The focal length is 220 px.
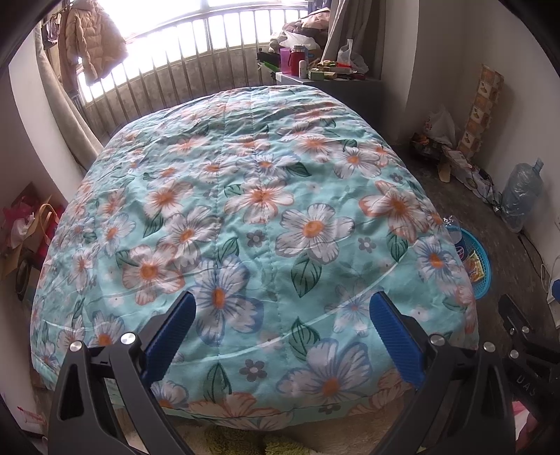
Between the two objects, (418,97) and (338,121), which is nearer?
(338,121)

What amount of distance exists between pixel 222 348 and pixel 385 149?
12.25 inches

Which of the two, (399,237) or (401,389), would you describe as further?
(399,237)

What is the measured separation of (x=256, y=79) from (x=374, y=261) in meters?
2.42

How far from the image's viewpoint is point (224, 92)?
17.47 inches

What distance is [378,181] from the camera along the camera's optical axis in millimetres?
217

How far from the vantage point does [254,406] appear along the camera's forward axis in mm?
120

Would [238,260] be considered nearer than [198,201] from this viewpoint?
Yes

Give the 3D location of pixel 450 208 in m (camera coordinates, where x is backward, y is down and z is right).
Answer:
(-0.856, -0.137, 0.888)

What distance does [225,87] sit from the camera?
1.84 m

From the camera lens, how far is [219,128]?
1.097 ft

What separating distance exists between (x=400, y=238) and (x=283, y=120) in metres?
0.26

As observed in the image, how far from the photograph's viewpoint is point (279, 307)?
0.16 metres

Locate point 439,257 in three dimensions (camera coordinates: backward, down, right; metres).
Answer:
(-0.172, 0.022, 0.159)

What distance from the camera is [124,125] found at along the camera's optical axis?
1.73 metres

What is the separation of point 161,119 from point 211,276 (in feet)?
1.52

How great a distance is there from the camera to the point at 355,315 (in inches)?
6.05
